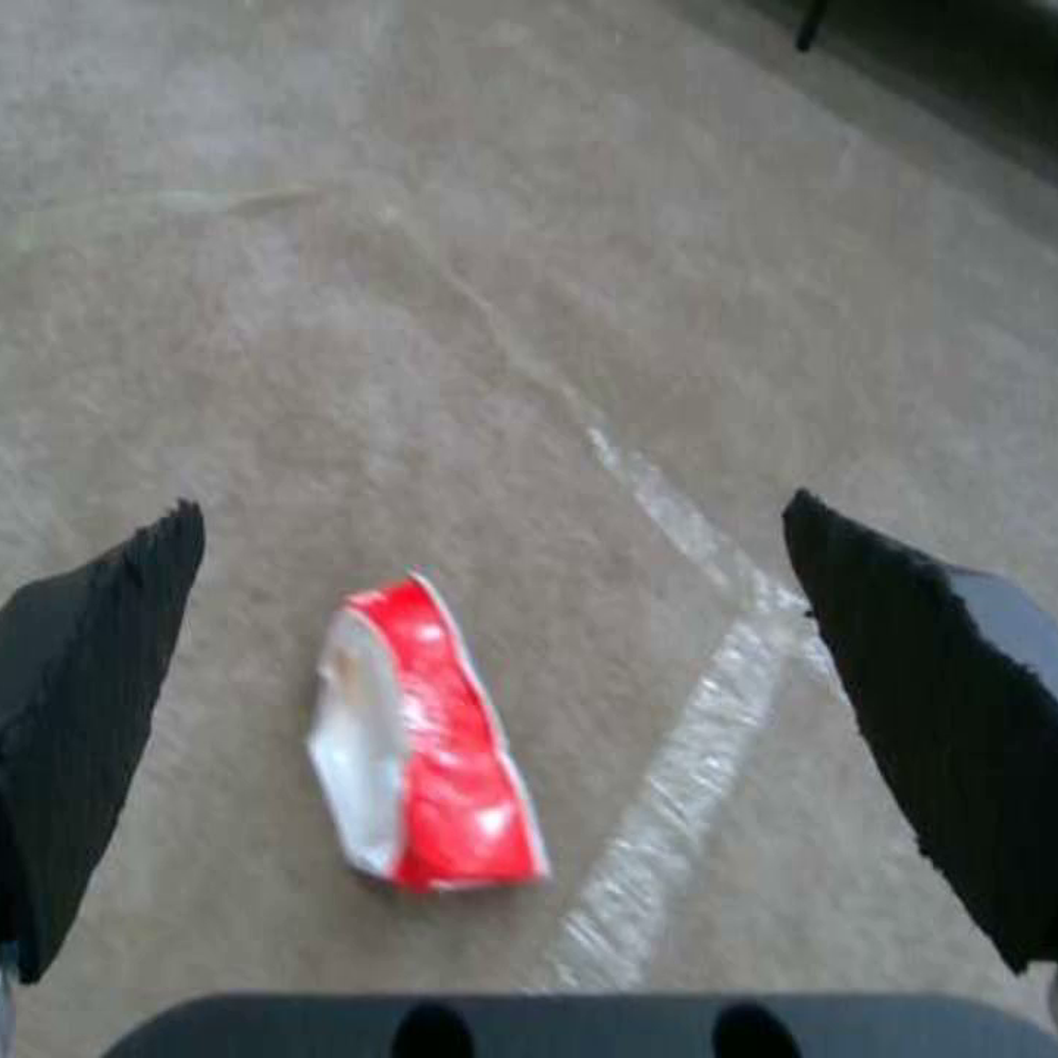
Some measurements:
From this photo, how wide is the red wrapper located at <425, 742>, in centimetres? Around 10 centimetres across.
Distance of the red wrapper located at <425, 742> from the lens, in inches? I'd say 14 inches.
